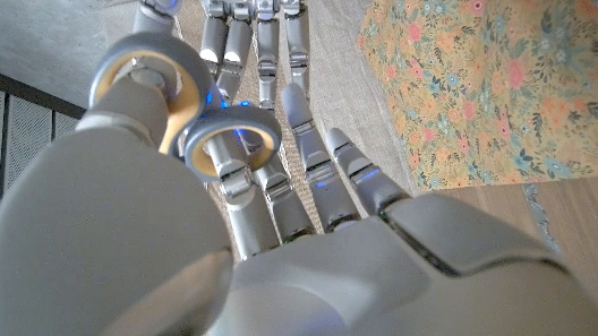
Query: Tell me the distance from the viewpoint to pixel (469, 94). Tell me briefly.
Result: Pixel (469, 94) lies at roughly 34.1 centimetres from the camera.
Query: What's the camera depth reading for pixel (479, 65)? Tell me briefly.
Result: From the lens, pixel (479, 65) is about 30.7 centimetres away.
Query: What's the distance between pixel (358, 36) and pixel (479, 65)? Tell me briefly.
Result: The 3D distance between pixel (358, 36) and pixel (479, 65) comes to 36.4 centimetres.
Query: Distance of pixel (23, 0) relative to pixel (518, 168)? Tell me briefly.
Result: Going straight from pixel (518, 168) to pixel (23, 0) covers 136.7 centimetres.
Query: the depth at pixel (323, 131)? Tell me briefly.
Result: The camera sees pixel (323, 131) at a depth of 60.3 centimetres.
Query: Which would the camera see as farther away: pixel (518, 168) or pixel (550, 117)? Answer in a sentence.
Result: Seen from the camera, of pixel (518, 168) and pixel (550, 117) the further one is pixel (518, 168).
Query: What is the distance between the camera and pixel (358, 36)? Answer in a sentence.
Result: Relative to the camera, pixel (358, 36) sits at a depth of 61.8 centimetres.
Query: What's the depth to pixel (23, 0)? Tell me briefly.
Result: By my estimate, pixel (23, 0) is 76.4 centimetres from the camera.
